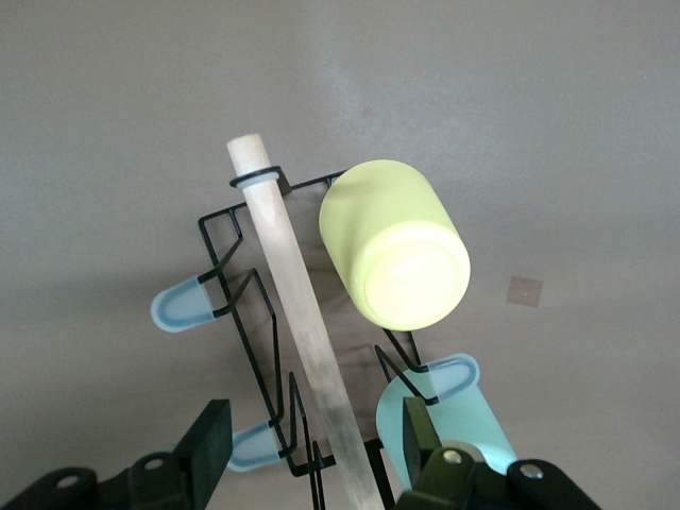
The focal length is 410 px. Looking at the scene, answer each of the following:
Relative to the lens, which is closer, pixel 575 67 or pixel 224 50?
pixel 224 50

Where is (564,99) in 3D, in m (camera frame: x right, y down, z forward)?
(0.181, -0.131, 0.333)

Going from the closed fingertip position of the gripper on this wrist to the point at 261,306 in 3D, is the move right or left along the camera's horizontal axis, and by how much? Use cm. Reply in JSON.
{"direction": "left", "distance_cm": 5.5}

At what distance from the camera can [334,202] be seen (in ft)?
0.754

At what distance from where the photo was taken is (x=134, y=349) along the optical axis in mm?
329

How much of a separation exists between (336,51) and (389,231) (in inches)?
7.98

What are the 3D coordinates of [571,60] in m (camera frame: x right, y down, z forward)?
(0.184, -0.162, 0.330)

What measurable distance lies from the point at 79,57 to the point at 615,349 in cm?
49.9

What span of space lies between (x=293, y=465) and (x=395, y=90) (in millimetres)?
319

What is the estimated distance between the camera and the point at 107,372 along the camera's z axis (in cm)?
33.0

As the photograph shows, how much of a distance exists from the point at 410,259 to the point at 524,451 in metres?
0.291

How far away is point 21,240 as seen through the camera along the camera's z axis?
0.312m

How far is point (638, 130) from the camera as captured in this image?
342mm

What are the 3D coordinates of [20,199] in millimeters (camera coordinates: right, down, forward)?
(-244, -46, 309)

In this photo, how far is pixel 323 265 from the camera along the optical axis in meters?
0.334

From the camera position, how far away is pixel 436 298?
18.6 cm

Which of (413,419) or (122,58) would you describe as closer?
(413,419)

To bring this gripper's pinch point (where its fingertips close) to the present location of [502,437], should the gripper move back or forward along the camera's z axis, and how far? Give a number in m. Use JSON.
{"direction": "forward", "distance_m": 0.059}

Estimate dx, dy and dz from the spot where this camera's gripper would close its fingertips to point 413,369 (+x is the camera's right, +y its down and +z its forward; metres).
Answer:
(0.045, -0.008, 0.038)

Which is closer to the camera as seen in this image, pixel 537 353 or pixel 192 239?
pixel 192 239

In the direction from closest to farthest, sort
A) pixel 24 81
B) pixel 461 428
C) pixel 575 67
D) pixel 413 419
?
pixel 413 419 < pixel 461 428 < pixel 24 81 < pixel 575 67

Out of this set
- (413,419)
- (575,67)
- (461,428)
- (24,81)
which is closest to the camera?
(413,419)

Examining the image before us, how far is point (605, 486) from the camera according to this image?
382 mm

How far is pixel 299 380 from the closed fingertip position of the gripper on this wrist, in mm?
182

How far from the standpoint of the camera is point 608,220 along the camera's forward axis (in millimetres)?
349

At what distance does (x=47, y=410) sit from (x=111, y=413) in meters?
0.049

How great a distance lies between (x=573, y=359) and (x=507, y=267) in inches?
4.19
